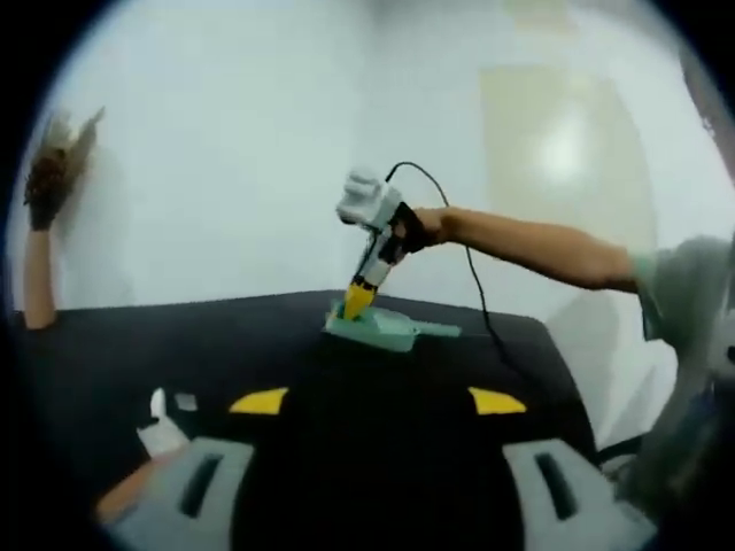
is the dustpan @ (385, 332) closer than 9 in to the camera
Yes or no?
no
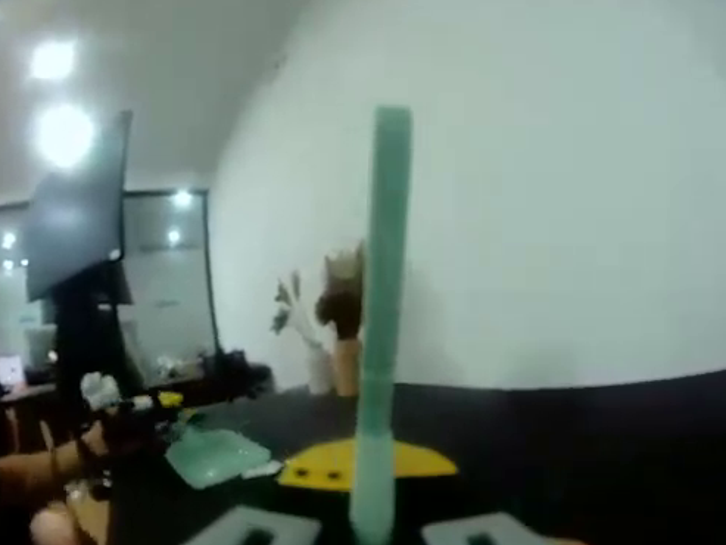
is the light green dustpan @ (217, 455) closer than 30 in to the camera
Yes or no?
yes
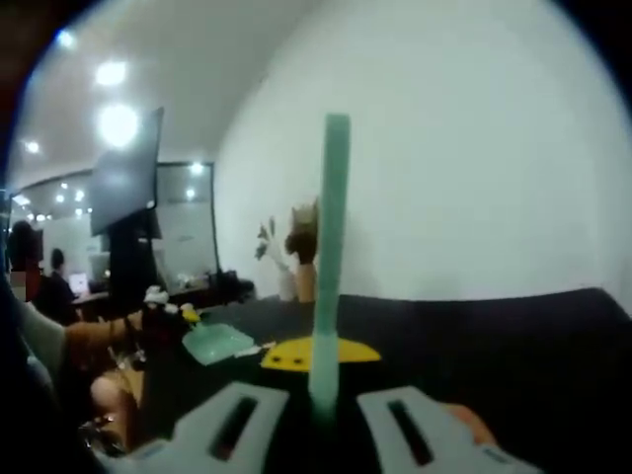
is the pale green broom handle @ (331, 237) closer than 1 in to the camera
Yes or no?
no
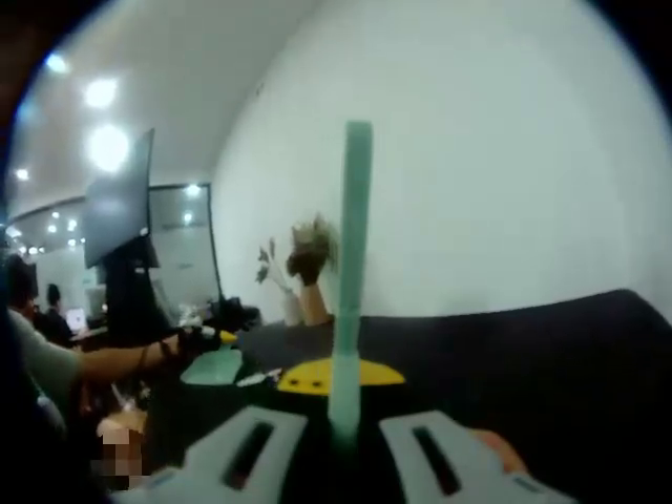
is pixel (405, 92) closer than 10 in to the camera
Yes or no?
no
